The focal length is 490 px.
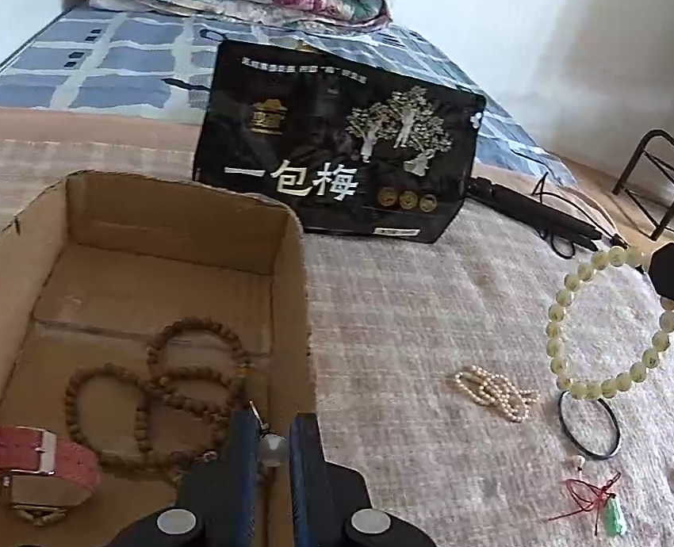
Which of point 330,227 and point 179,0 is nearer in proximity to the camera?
point 330,227

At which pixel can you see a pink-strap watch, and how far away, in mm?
(30,464), 149 mm

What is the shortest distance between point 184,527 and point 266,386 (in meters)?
0.212

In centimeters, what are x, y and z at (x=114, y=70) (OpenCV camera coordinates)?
(-32.0, -31.0, 63.0)

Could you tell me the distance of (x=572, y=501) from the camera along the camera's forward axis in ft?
0.943

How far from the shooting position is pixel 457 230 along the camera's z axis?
1.649 ft

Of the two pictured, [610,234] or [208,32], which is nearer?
[610,234]

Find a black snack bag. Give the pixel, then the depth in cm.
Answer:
[339, 167], 39.4 cm

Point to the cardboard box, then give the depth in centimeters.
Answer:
[109, 215], 31.4 centimeters

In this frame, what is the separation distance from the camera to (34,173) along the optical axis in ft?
1.219

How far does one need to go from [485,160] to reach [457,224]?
27.5 centimetres

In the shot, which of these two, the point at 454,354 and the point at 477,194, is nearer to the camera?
the point at 454,354

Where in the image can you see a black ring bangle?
(589, 425)

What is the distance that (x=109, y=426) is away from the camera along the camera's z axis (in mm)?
230

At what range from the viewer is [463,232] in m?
0.504

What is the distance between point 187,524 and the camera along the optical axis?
73mm

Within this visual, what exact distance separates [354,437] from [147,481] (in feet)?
0.407

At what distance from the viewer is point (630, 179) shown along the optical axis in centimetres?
205.5

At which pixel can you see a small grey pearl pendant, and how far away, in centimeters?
(272, 450), 11.9 centimeters

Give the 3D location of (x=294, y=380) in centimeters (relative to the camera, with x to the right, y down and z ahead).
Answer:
(-2.1, 5.4, 24.3)

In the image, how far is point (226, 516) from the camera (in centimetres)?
7.9

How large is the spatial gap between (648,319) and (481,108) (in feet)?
1.089

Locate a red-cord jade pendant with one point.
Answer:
(605, 508)
